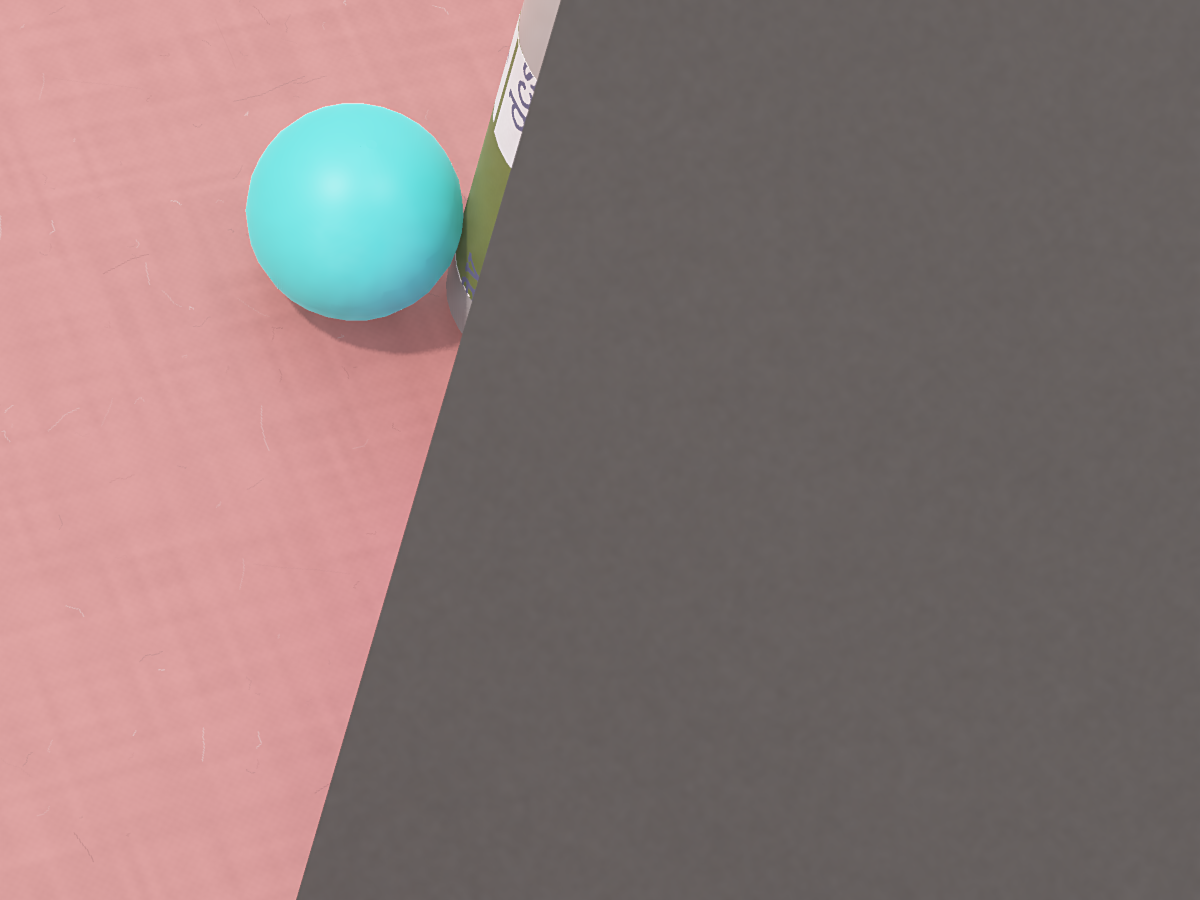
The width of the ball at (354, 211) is 2.2 in.
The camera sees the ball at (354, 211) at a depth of 38.1 in.
